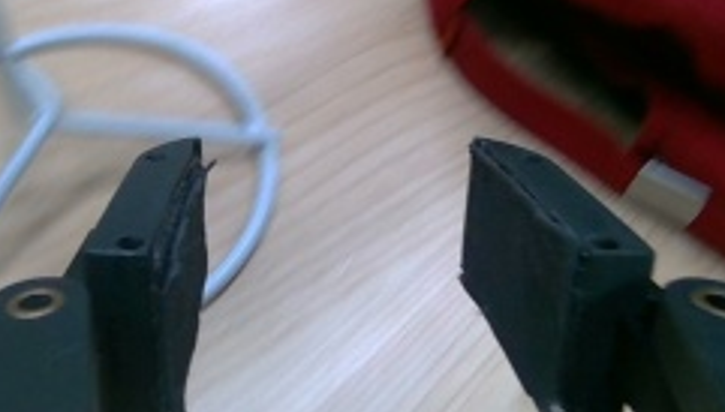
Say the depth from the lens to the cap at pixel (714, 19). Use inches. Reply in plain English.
The cap at pixel (714, 19) appears at a camera distance of 8.5 inches.
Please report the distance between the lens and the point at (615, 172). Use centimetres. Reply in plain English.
The camera is separated from the point at (615, 172) by 24.1 centimetres.
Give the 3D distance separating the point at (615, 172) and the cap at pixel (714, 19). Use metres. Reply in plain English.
The distance of the point at (615, 172) from the cap at pixel (714, 19) is about 0.057 metres.
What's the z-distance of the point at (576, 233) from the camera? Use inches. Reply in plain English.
Seen from the camera, the point at (576, 233) lies at a depth of 3.1 inches.
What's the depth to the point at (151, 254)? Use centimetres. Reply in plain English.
In this image, the depth of the point at (151, 254) is roughly 7.2 centimetres.
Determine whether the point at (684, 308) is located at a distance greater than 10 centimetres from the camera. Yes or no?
no
